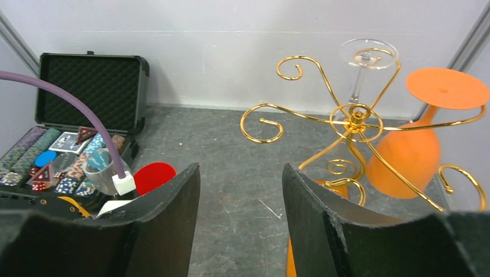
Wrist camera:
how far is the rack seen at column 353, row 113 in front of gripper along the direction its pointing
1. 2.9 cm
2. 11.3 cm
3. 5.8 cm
2.
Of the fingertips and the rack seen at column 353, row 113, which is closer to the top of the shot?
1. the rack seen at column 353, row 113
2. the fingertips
1.
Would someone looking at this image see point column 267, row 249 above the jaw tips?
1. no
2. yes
1.
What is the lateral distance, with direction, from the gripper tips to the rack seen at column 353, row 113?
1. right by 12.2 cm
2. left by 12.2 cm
1.
